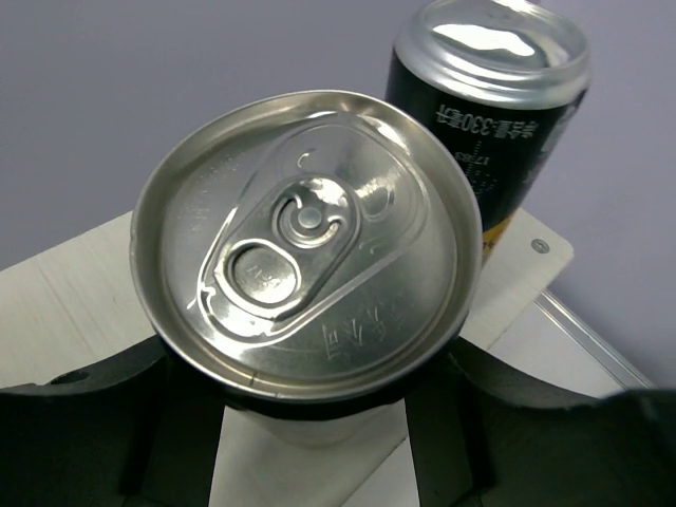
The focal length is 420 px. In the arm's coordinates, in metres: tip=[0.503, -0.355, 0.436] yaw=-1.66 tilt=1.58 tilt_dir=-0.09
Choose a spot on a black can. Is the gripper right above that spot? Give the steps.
Black can: at (307, 243)
Going straight down, the gripper lands at: (320, 305)
Gap right in the picture: about -0.007 m
Gap up in the picture: about -0.015 m, after correcting for the viewing angle (in raw pixels, the point is above the landing spot)
Picture right, in the arm's axes = (cos(yaw), sin(yaw)) = (cos(-1.66), sin(-1.66)) = (-0.089, -0.996)
Picture up, in the arm's axes = (-sin(yaw), cos(yaw)) = (0.996, -0.089)
Move = gap right * picture right + gap up * picture up = -0.007 * (-0.089, -0.996) + (-0.015) * (0.996, -0.089) = (-0.014, 0.008) m
New position = tip + move = (0.503, -0.355) + (-0.014, 0.008) = (0.489, -0.347) m
Length of the move = sqrt((-0.014)^2 + 0.008^2) = 0.016 m
Lined up (within 0.02 m)? 0.016 < 0.02, so yes
